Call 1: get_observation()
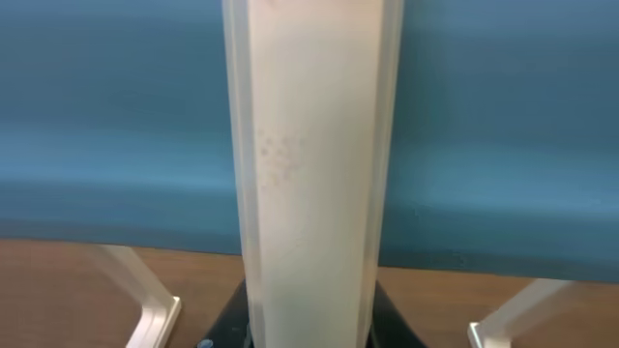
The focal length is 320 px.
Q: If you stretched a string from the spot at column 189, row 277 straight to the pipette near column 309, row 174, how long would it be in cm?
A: Measured in 3D, the distance from the spot at column 189, row 277 to the pipette near column 309, row 174 is 32.1 cm.
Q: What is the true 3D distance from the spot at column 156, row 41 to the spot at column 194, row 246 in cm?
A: The vector from the spot at column 156, row 41 to the spot at column 194, row 246 has a length of 5.2 cm.
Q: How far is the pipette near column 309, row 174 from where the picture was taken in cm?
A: From the viewpoint of this photo, the pipette near column 309, row 174 is 5.4 cm away.
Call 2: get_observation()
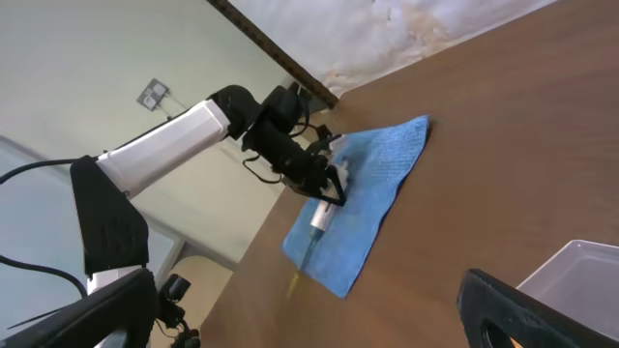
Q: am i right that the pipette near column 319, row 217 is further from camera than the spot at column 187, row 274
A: no
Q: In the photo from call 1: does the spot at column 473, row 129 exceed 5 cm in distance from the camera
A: yes
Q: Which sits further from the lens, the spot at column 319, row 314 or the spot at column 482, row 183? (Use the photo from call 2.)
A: Comparing the spot at column 482, row 183 with the spot at column 319, row 314, the object at greater depth is the spot at column 319, row 314.
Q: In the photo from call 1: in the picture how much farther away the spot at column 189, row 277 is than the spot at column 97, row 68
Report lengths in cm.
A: The distance from the camera to the spot at column 189, row 277 exceeds that to the spot at column 97, row 68 by 25.7 cm.
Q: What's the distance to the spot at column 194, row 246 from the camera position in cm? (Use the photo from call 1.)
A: The spot at column 194, row 246 appears at a camera distance of 8.6 cm.
